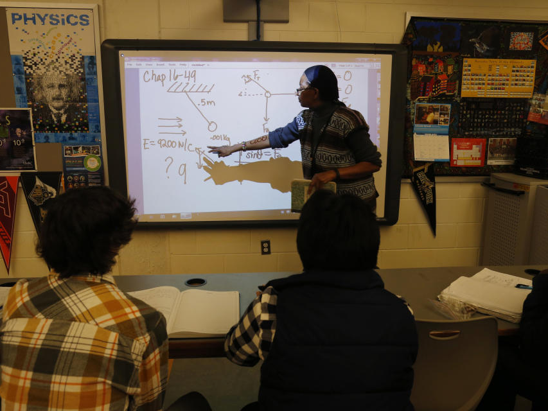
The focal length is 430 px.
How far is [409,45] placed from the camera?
9.51 ft

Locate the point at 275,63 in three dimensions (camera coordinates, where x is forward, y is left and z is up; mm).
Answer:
(2799, -8, 919)

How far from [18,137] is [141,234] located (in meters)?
0.99

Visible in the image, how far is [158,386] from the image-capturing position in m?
1.08

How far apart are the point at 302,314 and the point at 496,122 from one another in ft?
8.87

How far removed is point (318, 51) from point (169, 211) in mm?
1435

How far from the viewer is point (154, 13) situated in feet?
9.00

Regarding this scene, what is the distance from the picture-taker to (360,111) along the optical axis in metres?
2.89

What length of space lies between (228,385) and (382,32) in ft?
7.90

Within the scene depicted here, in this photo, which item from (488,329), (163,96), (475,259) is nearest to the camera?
(488,329)

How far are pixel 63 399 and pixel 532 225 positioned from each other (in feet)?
9.39

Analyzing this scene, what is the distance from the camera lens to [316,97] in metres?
2.65

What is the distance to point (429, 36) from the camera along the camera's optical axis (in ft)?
9.52

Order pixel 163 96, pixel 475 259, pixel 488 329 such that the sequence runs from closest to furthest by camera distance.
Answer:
pixel 488 329 < pixel 163 96 < pixel 475 259

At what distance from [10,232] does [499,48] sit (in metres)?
3.53

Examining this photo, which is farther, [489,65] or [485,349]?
[489,65]

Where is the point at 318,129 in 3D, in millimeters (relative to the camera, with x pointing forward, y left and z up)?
(2645, -274, 465)

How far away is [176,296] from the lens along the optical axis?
1.60m

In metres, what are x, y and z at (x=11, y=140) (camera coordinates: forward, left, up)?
(2.79, 1.69, 0.42)

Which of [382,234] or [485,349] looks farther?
[382,234]

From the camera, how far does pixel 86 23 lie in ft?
8.87

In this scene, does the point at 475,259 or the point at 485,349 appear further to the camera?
the point at 475,259

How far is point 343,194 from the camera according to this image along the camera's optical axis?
112 centimetres
